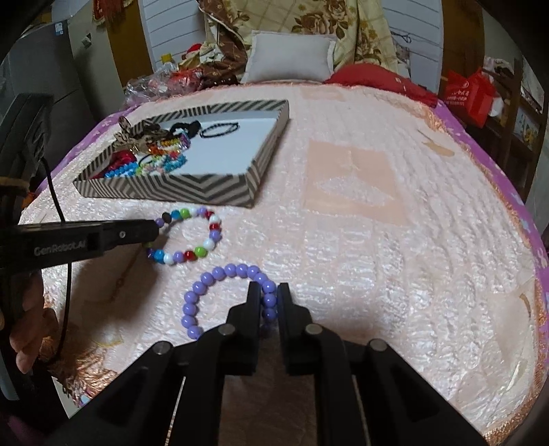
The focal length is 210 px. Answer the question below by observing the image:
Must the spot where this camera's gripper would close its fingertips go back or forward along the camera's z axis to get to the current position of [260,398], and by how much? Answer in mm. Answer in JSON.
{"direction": "back", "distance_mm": 35}

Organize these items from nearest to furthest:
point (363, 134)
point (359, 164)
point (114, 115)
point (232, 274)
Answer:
point (232, 274), point (359, 164), point (363, 134), point (114, 115)

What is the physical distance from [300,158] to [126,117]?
737 mm

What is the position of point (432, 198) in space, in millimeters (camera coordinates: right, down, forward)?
(188, -41, 179)

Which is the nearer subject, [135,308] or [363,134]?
[135,308]

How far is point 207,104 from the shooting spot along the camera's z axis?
467 mm

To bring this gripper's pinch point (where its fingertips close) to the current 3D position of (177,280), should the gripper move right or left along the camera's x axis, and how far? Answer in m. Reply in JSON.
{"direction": "left", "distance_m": 0.069}

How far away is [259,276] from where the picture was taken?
0.456 ft

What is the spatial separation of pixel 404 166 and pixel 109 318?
35.8 centimetres

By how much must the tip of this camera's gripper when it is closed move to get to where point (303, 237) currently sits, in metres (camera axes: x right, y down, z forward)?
(0.029, -0.034, 0.035)

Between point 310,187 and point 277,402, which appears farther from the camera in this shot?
point 310,187

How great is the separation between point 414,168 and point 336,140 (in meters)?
0.12

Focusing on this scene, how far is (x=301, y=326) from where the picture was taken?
0.272 ft

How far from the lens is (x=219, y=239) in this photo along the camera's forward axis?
17.1cm

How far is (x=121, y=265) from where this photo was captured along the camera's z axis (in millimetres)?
164

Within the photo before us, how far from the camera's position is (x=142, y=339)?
0.12 m

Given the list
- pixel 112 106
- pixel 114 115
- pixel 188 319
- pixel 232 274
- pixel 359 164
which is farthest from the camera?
pixel 112 106

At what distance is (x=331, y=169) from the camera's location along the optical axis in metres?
0.22

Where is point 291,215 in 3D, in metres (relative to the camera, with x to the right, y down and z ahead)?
(0.023, -0.016, 0.180)

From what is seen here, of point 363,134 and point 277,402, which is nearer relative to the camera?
point 277,402

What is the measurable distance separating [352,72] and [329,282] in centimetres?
75.5

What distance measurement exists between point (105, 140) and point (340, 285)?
28.59 inches

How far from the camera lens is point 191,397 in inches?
1.75

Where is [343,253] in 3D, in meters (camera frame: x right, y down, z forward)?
(0.060, 0.014, 0.151)

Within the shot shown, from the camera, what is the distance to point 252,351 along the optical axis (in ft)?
0.23

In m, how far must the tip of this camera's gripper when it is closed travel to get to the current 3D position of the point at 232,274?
0.03

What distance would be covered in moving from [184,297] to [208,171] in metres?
0.16
